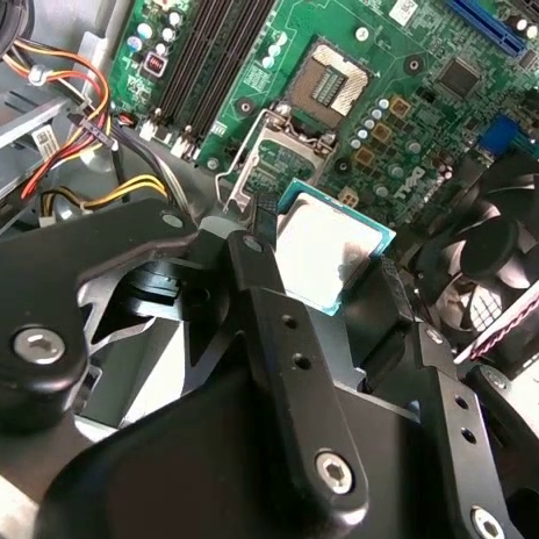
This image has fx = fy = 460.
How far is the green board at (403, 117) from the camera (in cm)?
29.7
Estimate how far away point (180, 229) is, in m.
0.10
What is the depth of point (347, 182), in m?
0.32
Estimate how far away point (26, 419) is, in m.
0.06
